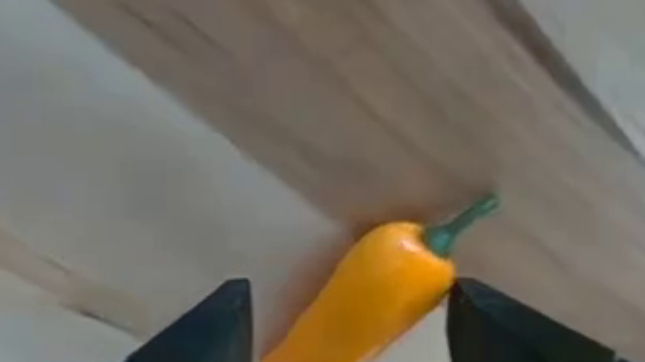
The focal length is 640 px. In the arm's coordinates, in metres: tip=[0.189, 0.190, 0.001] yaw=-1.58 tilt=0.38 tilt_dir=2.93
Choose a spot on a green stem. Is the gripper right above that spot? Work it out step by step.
Green stem: at (444, 235)
Spot straight below the gripper: (363, 302)
Gap right in the picture ≈ 0.013 m
Gap up in the picture ≈ 0.010 m
Picture right, in the arm's axes = (cos(yaw), sin(yaw)) = (cos(-1.58), sin(-1.58)) = (-0.009, -1.000)
Picture up, in the arm's axes = (-sin(yaw), cos(yaw)) = (1.000, -0.009)
Move = gap right × picture right + gap up × picture up = 0.013 × (-0.009, -1.000) + 0.010 × (1.000, -0.009) = (0.010, -0.013) m
Target = tip + move = (0.189, 0.190) + (0.010, -0.013) = (0.199, 0.177) m
Length of the move = √(0.010² + (-0.013)²) = 0.016 m
Lined up (within 0.02 m)? 0.016 < 0.02, so yes
